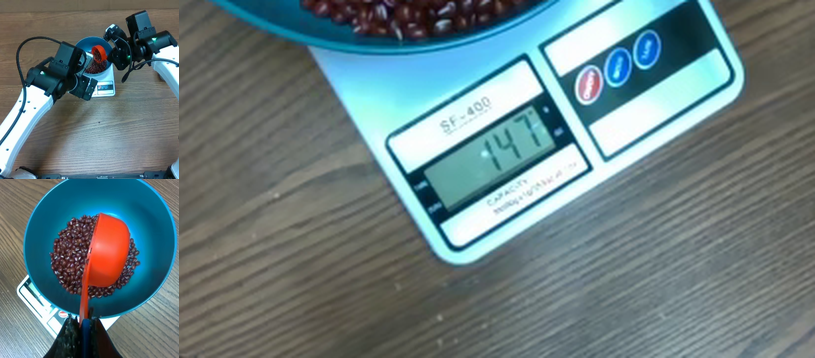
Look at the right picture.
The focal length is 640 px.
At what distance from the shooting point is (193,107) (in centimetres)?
28.0

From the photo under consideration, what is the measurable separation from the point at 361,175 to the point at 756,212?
0.580 ft

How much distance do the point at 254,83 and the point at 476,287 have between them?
0.426 ft

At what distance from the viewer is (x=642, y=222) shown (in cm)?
28.4

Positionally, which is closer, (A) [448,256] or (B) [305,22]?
(B) [305,22]

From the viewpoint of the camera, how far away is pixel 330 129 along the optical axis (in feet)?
0.922

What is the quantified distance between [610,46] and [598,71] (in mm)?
12

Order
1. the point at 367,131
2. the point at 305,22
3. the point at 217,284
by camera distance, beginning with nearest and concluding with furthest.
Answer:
1. the point at 305,22
2. the point at 367,131
3. the point at 217,284

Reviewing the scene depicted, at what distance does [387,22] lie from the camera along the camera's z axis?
226 mm

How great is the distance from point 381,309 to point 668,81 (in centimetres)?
15.7

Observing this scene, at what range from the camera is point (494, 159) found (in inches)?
10.44

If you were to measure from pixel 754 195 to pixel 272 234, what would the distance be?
0.213 metres

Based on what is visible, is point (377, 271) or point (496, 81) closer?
point (496, 81)

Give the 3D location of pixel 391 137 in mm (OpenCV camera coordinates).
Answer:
(-42, -17, 260)

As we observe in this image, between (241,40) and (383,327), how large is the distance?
0.453 feet

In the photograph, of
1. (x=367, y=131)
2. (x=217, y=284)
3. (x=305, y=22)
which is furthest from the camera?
(x=217, y=284)

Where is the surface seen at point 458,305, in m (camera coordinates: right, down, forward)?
(-0.017, 0.055, 0.282)

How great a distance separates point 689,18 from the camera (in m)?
0.265

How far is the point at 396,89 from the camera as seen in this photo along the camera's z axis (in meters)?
0.258

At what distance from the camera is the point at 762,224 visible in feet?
0.937

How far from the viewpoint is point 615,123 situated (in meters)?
0.267

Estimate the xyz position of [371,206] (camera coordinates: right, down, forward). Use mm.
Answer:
(-54, 12, 281)
